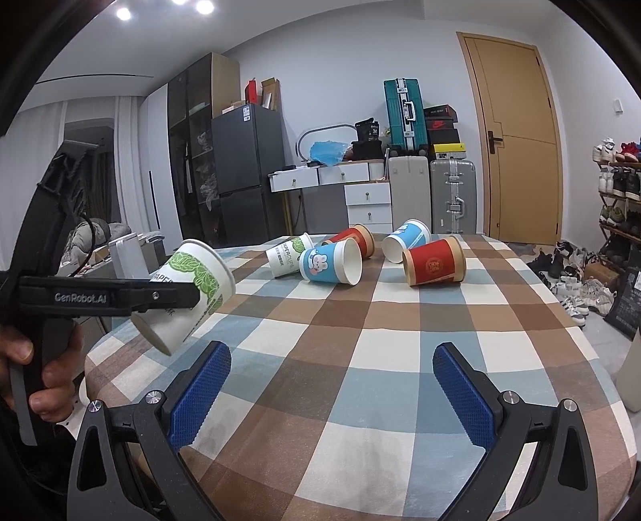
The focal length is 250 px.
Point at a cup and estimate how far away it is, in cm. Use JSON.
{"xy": [337, 263], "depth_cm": 36.2}
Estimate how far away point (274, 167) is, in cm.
213.3
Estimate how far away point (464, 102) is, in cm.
159.3
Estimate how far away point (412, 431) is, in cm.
14.3
